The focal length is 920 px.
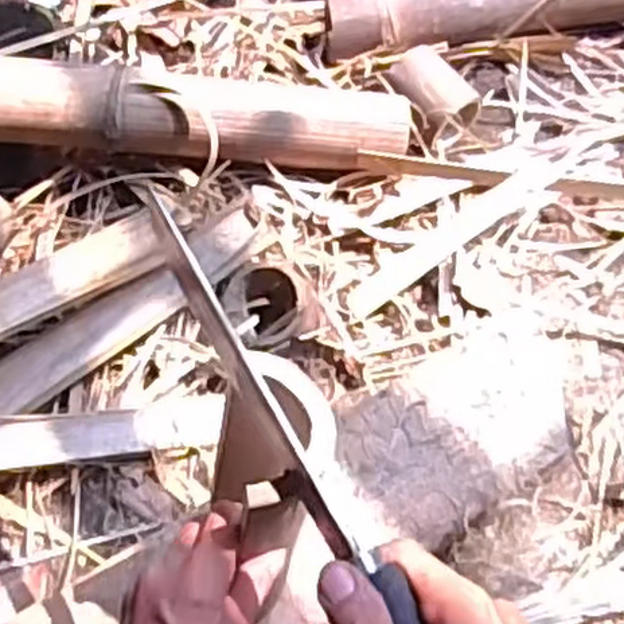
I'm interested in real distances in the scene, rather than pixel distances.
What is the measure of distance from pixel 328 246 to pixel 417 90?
0.173m

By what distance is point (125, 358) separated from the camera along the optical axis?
788 millimetres

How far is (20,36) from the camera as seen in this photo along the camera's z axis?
915 mm

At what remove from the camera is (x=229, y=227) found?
0.813 metres

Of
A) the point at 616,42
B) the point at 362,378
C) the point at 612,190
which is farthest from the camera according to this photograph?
the point at 616,42

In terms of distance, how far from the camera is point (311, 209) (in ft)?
2.776

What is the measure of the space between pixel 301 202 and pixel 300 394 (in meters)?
0.407

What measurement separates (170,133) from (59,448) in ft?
0.947

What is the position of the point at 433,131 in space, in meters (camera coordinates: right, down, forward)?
(0.118, -0.176, 0.874)

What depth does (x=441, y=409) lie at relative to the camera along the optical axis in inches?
28.40

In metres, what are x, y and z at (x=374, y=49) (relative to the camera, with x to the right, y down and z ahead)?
(0.064, -0.271, 0.921)

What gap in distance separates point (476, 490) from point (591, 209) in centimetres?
31.0

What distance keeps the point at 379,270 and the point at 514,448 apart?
20.9 centimetres

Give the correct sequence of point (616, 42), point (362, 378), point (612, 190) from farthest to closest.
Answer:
point (616, 42) → point (612, 190) → point (362, 378)

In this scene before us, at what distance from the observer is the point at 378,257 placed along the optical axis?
841mm

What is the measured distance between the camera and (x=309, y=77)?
3.045 feet

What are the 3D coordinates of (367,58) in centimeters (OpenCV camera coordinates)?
(5.7, -26.1, 92.1)

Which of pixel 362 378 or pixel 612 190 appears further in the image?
pixel 612 190

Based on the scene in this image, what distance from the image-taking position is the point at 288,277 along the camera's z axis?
786 mm

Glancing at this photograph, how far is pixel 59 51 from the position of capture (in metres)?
0.956

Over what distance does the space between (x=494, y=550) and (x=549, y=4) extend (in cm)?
55.5

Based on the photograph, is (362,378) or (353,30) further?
(353,30)
